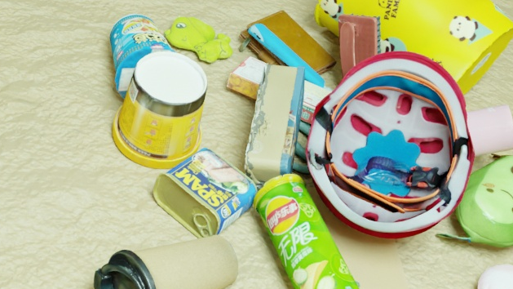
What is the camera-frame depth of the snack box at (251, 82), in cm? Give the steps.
Opposite edges: (233, 69), (316, 105)
Physical size across the view ≈ 13.4 cm
Apparent size = √((316 - 233)² + (105 - 69)²) = 90 px
Focal length ≈ 750 px
Distance from the camera = focal length × physical size / apparent size = 750 × 13.4 / 90 = 111.7 cm
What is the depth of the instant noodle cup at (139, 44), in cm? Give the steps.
Opposite edges: (115, 89), (166, 39)
Physical size across the view ≈ 10.1 cm
Apparent size = √((166 - 115)² + (89 - 39)²) = 71 px
Distance from the camera = focal length × physical size / apparent size = 750 × 10.1 / 71 = 106.7 cm
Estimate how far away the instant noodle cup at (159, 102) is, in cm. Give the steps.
Opposite edges: (159, 51), (159, 168)
Physical size across the view ≈ 15.2 cm
Apparent size = 168 - 51 = 117 px
Distance from the camera = focal length × physical size / apparent size = 750 × 15.2 / 117 = 97.4 cm
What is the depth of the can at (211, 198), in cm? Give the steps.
Opposite edges: (172, 168), (235, 221)
Physical size across the view ≈ 10.2 cm
Apparent size = √((235 - 172)² + (221 - 168)²) = 82 px
Distance from the camera = focal length × physical size / apparent size = 750 × 10.2 / 82 = 93.3 cm
